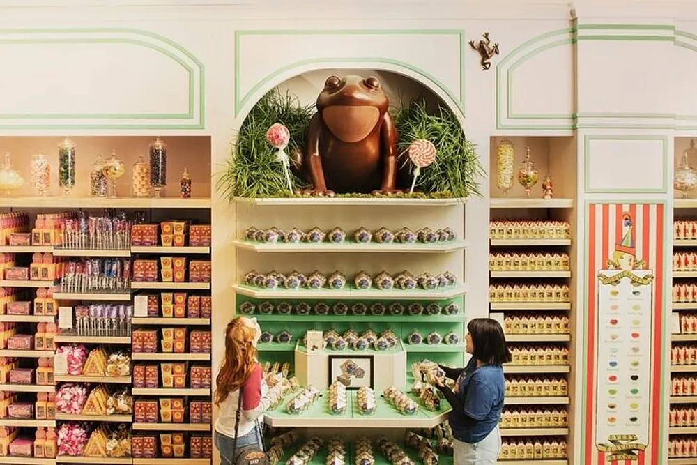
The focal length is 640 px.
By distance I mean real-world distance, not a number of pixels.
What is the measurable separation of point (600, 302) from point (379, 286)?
4.46 ft

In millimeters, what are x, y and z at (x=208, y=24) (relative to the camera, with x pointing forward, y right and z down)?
(3887, -847, -1253)

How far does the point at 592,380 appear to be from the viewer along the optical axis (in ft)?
12.9

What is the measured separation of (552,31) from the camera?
3895 mm

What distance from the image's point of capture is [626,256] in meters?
3.90

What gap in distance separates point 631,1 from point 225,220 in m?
2.75

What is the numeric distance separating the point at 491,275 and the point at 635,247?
0.87 m

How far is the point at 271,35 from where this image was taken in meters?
3.88

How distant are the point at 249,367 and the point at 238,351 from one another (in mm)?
92

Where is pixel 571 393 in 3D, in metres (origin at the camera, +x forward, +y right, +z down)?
(3.98, 1.38, 1.00)

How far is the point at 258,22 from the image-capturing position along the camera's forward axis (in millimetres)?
3877

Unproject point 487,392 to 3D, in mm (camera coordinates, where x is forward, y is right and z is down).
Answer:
(3039, 656, 753)

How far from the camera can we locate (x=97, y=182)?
4.15 m

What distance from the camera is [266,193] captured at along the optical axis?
377cm

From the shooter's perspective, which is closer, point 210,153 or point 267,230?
point 267,230

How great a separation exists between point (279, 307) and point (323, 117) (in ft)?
3.87

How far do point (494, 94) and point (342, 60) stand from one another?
0.94m

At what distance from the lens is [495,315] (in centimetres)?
400

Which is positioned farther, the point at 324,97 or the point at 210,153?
the point at 210,153

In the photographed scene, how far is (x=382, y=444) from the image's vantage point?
3.73m

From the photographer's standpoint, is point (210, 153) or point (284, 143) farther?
point (210, 153)
